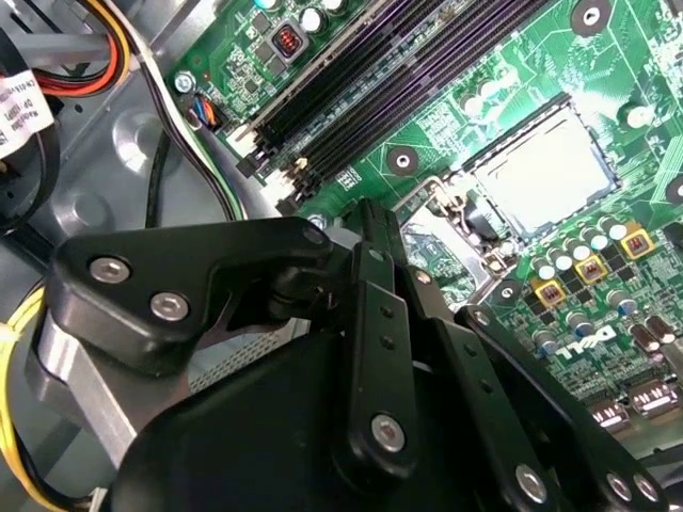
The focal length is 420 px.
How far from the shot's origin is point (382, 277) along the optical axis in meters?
0.110

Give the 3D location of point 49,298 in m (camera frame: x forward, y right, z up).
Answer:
(0.072, -0.050, -0.008)

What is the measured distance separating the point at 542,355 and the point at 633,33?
13.5cm

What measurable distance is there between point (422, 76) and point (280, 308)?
0.092m

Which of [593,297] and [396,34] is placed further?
[593,297]

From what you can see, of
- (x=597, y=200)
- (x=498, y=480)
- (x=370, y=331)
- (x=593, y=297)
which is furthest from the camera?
(x=593, y=297)

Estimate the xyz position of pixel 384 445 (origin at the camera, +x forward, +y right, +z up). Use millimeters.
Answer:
(62, 6, -28)

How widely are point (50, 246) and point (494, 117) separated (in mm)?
209

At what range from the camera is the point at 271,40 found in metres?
0.139

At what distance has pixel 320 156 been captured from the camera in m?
0.159

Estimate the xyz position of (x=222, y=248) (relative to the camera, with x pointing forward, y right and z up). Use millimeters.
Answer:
(93, -26, 1)

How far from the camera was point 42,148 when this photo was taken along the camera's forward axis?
0.345ft

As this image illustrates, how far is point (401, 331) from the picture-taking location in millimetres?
90

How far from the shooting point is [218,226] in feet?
0.322

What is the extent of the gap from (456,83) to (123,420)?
140mm

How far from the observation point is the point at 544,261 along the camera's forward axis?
6.79 inches

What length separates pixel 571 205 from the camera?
15.9cm

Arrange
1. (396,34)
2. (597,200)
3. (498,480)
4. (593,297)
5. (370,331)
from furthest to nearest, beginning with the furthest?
(593,297) → (597,200) → (396,34) → (370,331) → (498,480)

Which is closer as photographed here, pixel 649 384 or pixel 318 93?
pixel 318 93

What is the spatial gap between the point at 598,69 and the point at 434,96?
5.5 centimetres

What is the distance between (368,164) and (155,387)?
11.8 centimetres

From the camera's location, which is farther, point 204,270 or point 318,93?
point 318,93

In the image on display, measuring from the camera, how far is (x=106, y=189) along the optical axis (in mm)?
191
